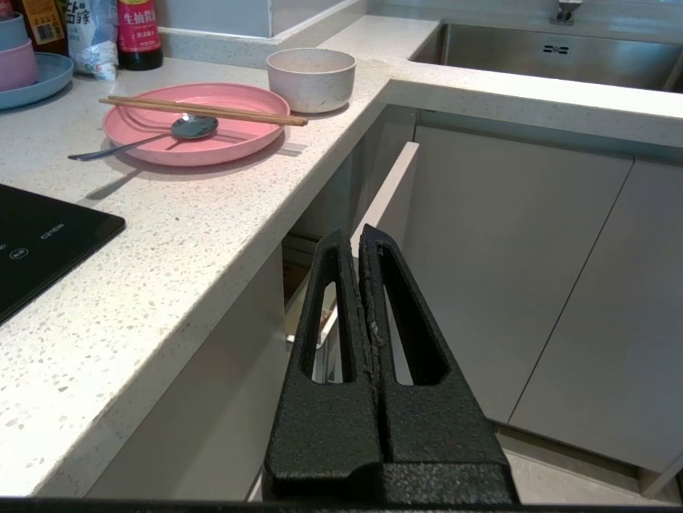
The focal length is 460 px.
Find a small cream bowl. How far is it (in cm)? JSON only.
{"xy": [311, 78], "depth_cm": 55.1}
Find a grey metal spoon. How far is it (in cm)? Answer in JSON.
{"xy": [153, 137], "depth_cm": 49.2}
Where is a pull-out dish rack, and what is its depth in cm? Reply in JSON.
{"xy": [385, 199], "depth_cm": 58.3}
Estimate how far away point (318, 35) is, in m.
0.830
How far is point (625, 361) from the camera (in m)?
0.855
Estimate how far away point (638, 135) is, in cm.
61.2
